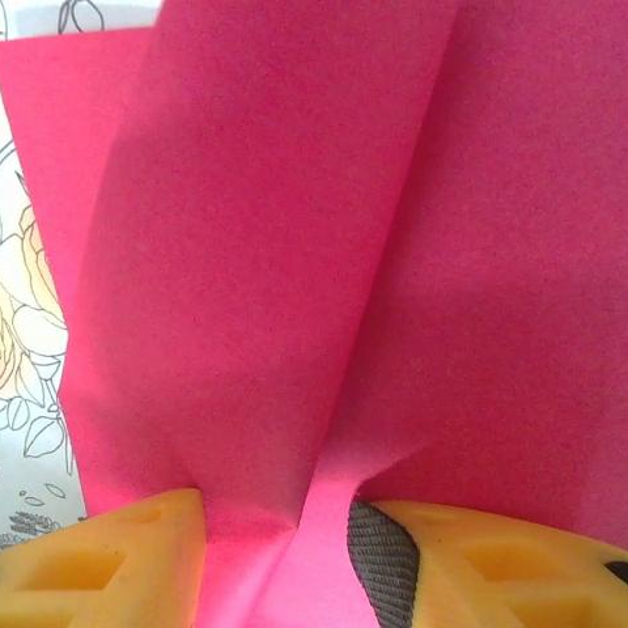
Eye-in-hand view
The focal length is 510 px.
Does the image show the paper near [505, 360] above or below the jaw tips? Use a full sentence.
The paper near [505, 360] appears above the jaw tips in the image.
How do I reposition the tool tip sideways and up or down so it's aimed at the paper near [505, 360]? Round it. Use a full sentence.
Lining up the fingers on the paper near [505, 360] means moving them 0.03 metres to the right and 0.04 metres up.
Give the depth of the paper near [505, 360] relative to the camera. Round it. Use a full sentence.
The camera sees the paper near [505, 360] at a depth of 0.07 metres.
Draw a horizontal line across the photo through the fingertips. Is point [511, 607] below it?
Yes.
